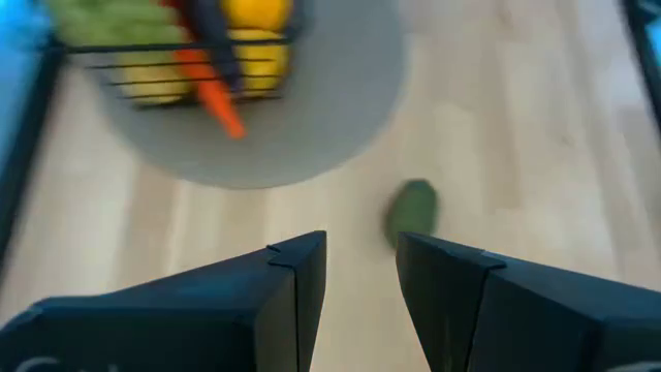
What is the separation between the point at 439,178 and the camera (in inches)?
14.91

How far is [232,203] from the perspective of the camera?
0.353m

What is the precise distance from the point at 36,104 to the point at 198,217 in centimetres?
22.3

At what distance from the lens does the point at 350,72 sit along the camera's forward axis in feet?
1.356

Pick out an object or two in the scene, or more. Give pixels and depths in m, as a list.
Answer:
- avocado [414,210]: 0.324 m

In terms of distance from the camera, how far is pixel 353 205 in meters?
0.361

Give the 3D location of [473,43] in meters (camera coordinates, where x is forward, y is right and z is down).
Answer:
(0.444, 0.188, -0.195)

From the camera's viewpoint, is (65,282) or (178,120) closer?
(65,282)

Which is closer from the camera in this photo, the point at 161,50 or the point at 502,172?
the point at 161,50

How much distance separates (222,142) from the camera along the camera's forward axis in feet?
1.218

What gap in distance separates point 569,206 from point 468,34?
25.5cm

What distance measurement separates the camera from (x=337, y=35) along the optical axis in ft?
1.410

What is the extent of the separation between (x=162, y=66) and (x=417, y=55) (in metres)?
0.301

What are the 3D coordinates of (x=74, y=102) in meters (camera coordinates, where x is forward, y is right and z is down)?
(0.380, -0.297, -0.100)

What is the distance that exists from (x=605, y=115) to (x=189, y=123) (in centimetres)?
51.5

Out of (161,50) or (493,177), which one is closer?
(161,50)

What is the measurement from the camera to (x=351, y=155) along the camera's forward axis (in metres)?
0.378

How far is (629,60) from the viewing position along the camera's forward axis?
1.491 feet
